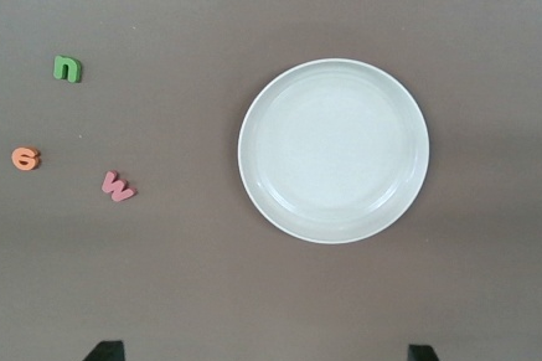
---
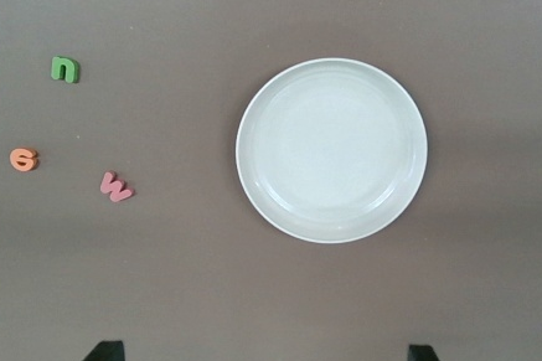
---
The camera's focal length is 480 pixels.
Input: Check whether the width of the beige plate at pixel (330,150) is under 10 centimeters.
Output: no
